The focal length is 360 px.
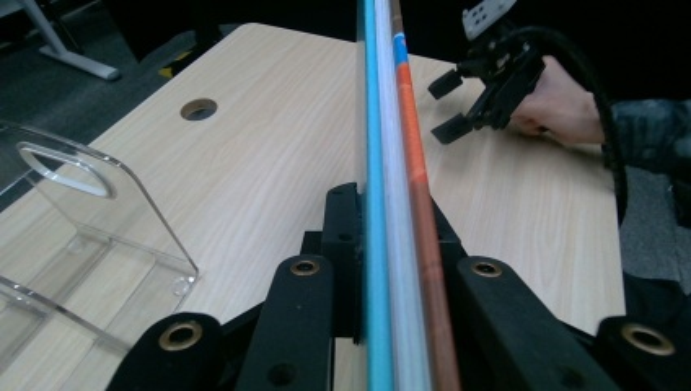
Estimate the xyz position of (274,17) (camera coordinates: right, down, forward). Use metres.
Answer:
(-0.293, -0.740, 1.459)

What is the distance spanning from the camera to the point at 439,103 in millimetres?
491

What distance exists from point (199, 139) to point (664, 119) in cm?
51.4

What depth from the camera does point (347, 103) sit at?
0.486m

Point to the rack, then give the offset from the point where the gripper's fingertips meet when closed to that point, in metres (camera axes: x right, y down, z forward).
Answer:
(80, 220), offset (-0.260, 0.017, 0.219)

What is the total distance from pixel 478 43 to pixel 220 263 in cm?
33.3

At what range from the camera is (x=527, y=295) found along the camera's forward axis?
0.065m

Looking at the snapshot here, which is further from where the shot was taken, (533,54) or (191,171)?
(191,171)

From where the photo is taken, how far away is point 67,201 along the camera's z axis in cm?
30.5

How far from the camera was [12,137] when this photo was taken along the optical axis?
0.248 meters

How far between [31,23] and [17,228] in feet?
7.202

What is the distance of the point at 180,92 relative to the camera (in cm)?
50.7

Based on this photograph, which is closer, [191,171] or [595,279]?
[595,279]

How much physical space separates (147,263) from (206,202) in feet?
0.271

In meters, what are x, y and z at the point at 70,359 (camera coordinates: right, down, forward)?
(-0.219, 0.131, 0.280)

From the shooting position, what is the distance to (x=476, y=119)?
35.8 centimetres

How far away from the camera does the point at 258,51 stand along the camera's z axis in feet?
1.878

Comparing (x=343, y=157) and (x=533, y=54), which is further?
(x=343, y=157)
